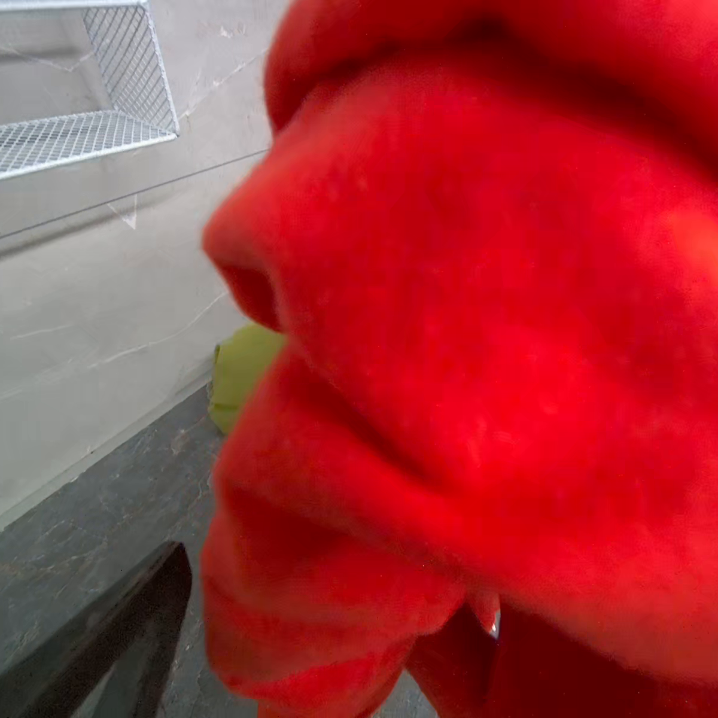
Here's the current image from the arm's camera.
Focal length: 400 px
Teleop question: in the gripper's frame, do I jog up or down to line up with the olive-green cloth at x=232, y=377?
down
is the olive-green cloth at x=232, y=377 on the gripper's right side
no
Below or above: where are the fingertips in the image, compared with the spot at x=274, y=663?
above
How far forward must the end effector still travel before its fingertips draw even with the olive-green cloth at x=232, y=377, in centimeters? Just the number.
32.9
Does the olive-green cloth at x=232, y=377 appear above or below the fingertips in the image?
above
